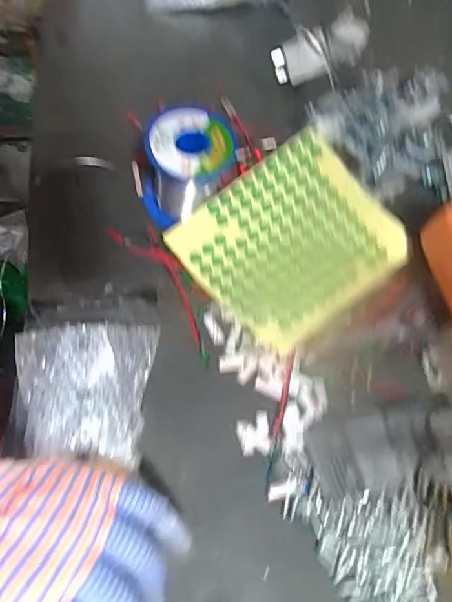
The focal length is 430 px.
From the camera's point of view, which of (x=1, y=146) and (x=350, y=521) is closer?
(x=350, y=521)

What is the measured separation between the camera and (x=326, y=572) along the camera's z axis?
26.2cm

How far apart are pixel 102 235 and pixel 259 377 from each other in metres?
0.16

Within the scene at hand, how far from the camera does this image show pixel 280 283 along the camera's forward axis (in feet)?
1.10

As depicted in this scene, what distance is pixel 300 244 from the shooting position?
0.36 meters

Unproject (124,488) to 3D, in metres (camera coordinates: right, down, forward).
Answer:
(-0.055, 0.101, 0.216)

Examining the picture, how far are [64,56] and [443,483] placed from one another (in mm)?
498

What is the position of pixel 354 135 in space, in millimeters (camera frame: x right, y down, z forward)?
(111, -146, 419)

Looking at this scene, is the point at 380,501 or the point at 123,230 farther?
the point at 123,230

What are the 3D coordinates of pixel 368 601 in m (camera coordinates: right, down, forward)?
(0.084, 0.183, 0.258)

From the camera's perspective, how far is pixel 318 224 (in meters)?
0.36

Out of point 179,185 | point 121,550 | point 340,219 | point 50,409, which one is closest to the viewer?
point 121,550

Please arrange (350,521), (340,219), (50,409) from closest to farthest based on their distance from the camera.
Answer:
(50,409) → (350,521) → (340,219)

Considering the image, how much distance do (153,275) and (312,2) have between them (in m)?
0.40

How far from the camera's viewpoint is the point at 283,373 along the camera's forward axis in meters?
0.31

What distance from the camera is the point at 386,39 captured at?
1.573 feet

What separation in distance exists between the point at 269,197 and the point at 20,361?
22.8 centimetres

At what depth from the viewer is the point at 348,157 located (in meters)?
0.42

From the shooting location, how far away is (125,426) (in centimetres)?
25.4

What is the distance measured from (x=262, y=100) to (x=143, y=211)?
0.21 m

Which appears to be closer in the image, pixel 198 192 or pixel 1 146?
pixel 198 192

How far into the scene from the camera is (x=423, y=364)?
1.098 feet

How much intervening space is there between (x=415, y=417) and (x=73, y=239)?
28.0 centimetres
